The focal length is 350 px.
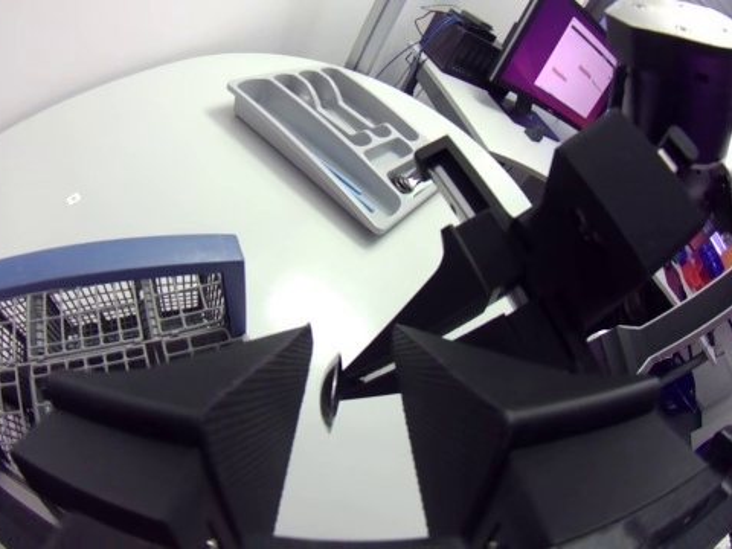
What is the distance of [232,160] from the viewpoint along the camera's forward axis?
461 mm

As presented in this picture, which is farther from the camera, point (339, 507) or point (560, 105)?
point (560, 105)

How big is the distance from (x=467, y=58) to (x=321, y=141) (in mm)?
932

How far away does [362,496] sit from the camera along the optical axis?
0.292 metres

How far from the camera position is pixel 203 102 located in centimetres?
50.8

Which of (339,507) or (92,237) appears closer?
(339,507)

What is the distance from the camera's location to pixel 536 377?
0.189 ft

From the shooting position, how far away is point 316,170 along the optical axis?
46.1 centimetres

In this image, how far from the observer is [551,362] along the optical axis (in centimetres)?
11.1

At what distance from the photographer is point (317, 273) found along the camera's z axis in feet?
1.366

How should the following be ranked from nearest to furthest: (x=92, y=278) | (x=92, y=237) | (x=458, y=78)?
(x=92, y=278) → (x=92, y=237) → (x=458, y=78)

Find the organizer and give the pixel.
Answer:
(279,125)

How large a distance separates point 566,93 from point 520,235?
1.382 metres

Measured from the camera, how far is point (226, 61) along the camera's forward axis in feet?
2.009

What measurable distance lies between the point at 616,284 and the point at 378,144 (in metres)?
0.516

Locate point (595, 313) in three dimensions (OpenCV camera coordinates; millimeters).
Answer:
(83, 15, 104)

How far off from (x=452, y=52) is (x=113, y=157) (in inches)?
45.70

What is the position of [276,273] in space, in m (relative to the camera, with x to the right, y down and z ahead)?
(-0.104, 0.000, 0.393)
